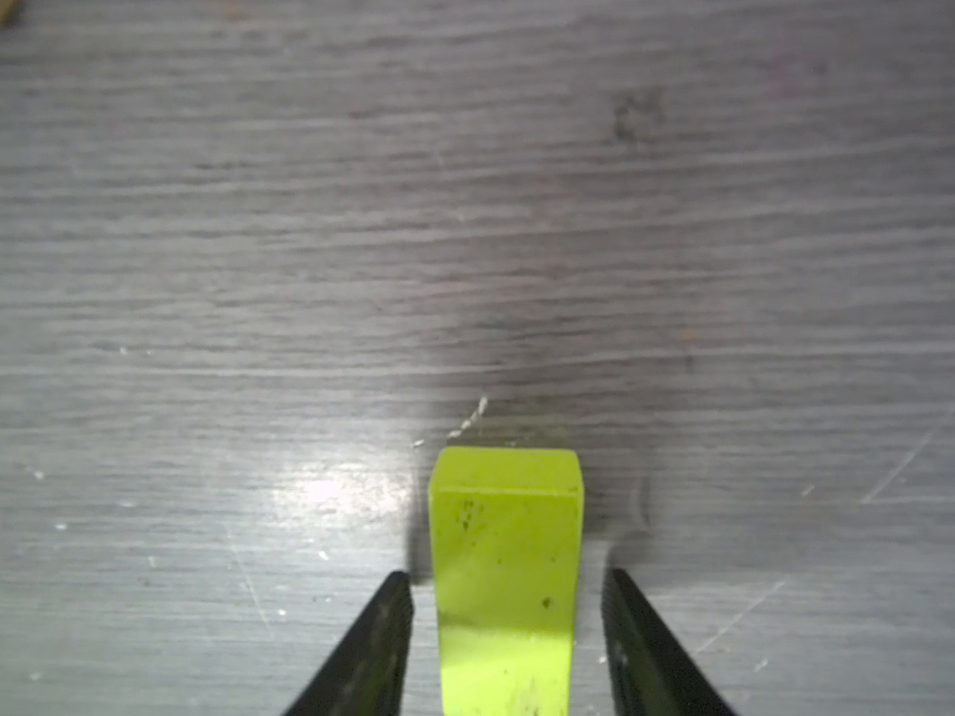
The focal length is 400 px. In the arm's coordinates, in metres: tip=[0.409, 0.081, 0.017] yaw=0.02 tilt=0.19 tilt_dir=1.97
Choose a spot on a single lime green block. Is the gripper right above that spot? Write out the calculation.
Single lime green block: pixel (504, 533)
Where the gripper would land: (518, 589)
Offset right in the image ≈ -0.002 m
Offset up in the image ≈ 0.026 m
Image right, in the arm's axes = (cos(yaw), sin(yaw)) = (cos(0.02), sin(0.02)) = (1.000, 0.020)
Image up, in the arm's axes = (-sin(yaw), cos(yaw)) = (-0.020, 1.000)
Move = offset right × image right + offset up × image up = -0.002 × (1.000, 0.020) + 0.026 × (-0.020, 1.000) = (-0.003, 0.026) m
New position = tip + move = (0.409, 0.081) + (-0.003, 0.026) = (0.406, 0.107) m
Length of the move = √((-0.003)² + 0.026²) = 0.026 m
Lined up (within 0.02 m)? 0.026 ≥ 0.02, so no
